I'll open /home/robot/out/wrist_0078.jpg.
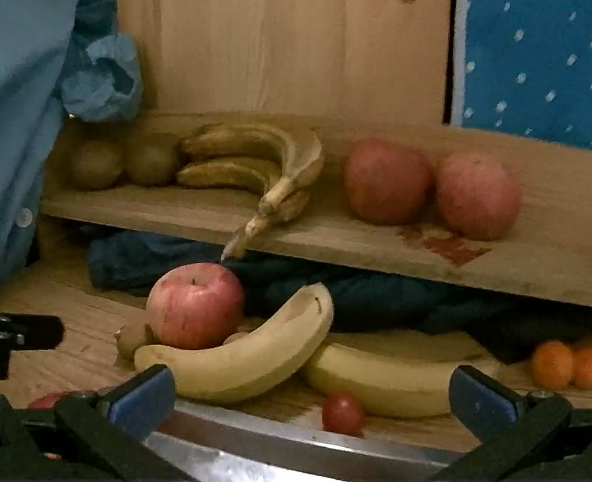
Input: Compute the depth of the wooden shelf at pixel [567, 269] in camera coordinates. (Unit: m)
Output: about 0.251 metres
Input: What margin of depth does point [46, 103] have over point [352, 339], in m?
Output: about 0.065 metres
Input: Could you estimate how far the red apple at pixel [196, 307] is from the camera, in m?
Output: about 0.255 metres
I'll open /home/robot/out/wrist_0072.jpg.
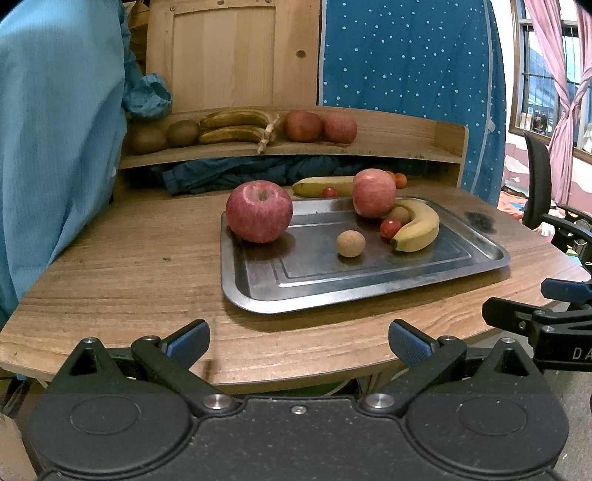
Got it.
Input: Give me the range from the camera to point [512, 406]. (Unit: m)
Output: about 0.044 metres
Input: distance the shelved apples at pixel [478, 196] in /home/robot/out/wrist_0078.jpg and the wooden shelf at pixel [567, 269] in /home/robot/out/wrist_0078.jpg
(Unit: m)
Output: about 0.082 metres
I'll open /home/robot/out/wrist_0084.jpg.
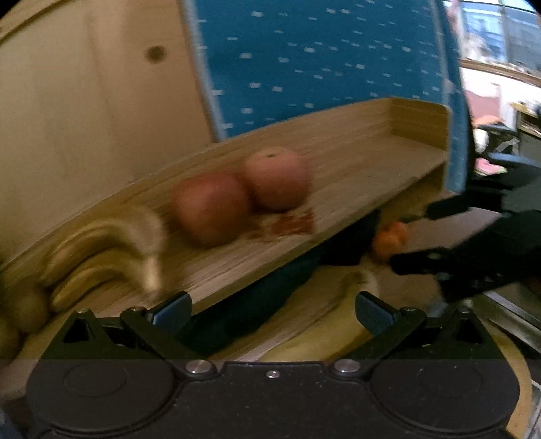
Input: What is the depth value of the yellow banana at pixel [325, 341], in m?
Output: about 0.167 metres
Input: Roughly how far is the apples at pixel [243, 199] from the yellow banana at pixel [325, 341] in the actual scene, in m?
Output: about 0.129 metres
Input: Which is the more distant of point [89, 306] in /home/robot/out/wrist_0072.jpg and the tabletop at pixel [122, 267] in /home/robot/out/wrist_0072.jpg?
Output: the tabletop at pixel [122, 267] in /home/robot/out/wrist_0072.jpg
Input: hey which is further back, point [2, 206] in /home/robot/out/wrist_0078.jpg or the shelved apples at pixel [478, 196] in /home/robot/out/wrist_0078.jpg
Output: point [2, 206] in /home/robot/out/wrist_0078.jpg
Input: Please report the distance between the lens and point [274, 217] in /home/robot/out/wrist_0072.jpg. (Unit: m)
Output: about 0.255 metres
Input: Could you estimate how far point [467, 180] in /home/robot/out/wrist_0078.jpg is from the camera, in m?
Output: about 0.273 metres
